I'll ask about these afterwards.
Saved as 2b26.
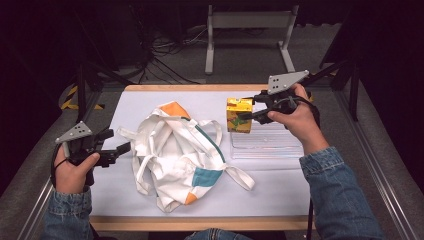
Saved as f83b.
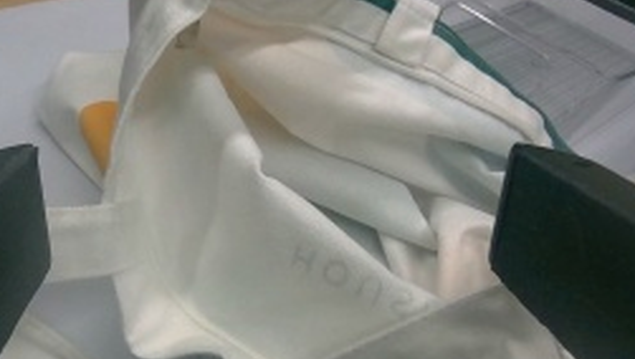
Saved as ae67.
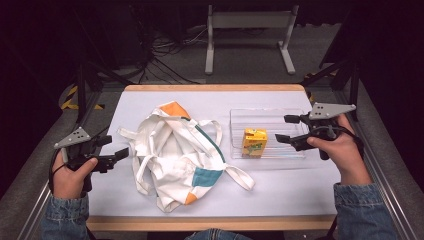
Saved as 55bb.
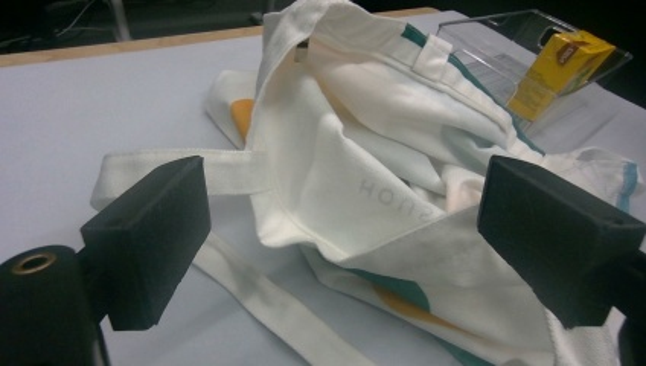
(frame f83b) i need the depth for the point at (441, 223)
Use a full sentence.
The depth of the point at (441, 223) is 28.6 centimeters.
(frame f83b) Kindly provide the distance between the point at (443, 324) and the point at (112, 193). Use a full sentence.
Between the point at (443, 324) and the point at (112, 193), the distance is 11.3 centimeters.
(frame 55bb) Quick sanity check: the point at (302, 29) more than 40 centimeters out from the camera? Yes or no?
no
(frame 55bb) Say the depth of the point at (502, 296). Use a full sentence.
Along the camera's viewing axis, the point at (502, 296) is 17.5 centimeters out.
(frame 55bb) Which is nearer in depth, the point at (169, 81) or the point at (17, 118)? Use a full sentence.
Between the point at (169, 81) and the point at (17, 118), the lens is nearest to the point at (17, 118).
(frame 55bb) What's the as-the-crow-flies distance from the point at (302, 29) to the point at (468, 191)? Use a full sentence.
A string stretched from the point at (302, 29) to the point at (468, 191) would measure 17.4 centimeters.
